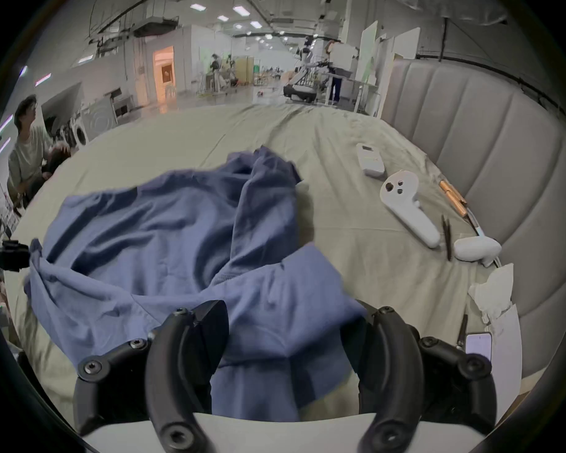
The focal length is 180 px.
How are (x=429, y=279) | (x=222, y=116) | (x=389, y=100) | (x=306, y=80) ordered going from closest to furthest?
(x=429, y=279) → (x=222, y=116) → (x=389, y=100) → (x=306, y=80)

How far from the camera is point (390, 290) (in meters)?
0.14

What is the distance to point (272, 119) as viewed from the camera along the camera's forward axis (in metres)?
0.45

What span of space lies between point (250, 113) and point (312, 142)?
30.1 centimetres

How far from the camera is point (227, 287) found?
0.405 feet

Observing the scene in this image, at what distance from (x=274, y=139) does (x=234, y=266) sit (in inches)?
11.67

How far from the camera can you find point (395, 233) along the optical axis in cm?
18.6

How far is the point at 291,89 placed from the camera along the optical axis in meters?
2.85

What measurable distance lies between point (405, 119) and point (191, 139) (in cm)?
70.4

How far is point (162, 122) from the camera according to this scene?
498 mm

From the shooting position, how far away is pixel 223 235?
16.2 cm

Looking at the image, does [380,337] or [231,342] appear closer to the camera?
[380,337]

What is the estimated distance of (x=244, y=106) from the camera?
1.900 feet

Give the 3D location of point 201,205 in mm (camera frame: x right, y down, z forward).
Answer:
(-92, -24, 185)

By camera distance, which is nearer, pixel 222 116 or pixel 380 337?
pixel 380 337

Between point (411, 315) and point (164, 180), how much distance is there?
0.32 m

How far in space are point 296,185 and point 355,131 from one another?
1.124 feet

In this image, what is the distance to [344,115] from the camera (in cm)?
56.7

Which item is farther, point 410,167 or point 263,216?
point 410,167

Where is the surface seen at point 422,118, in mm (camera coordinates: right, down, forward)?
(447, -348, 370)

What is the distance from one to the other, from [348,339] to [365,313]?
0.02m

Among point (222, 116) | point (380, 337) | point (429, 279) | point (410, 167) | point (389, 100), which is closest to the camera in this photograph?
point (380, 337)

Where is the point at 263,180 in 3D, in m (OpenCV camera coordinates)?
(-0.021, -0.049, 0.179)
